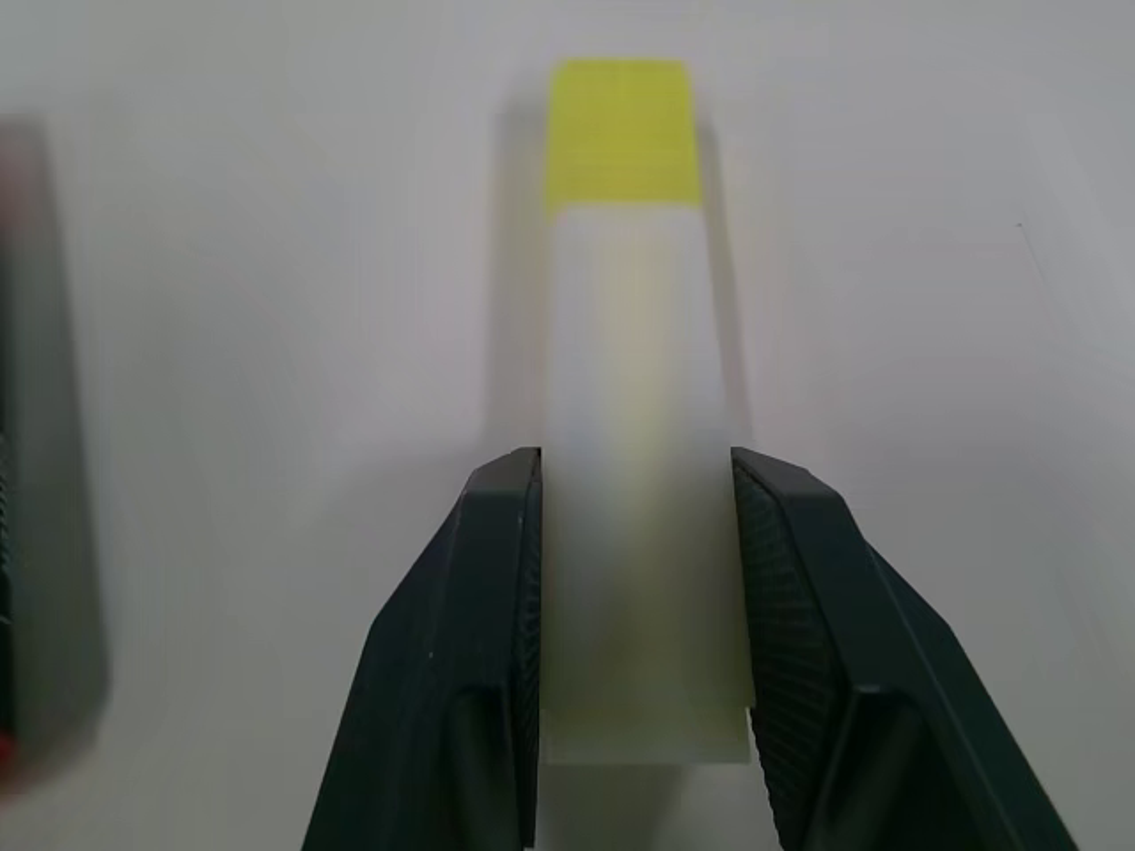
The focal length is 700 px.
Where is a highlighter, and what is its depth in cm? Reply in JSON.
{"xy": [632, 357], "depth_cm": 9.5}
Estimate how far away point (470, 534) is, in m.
0.070
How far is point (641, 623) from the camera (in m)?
0.079
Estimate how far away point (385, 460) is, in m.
0.106
